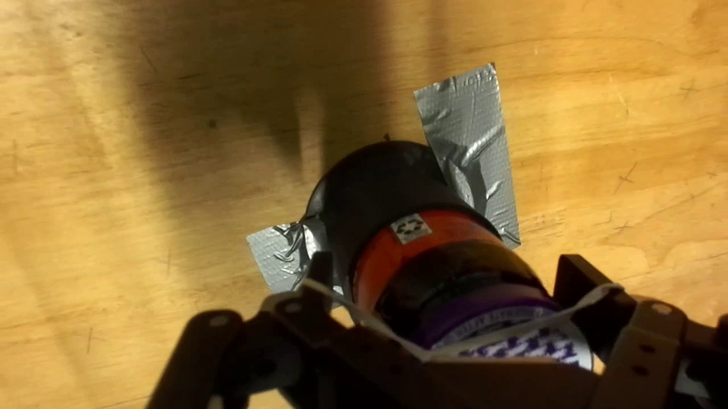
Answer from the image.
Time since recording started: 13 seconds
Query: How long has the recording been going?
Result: The recording has been going for 13 seconds.
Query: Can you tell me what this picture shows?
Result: A black gripper is around a round item with orange, black and purple parts, which sits at a black base held to a wooden surface with silver tape.
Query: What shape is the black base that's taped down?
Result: The black base looks round.
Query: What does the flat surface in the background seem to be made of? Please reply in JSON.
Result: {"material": "wood"}
Query: Is the spot near 420,243 more in the foreground than the table near 637,142? True or false?
Result: True.
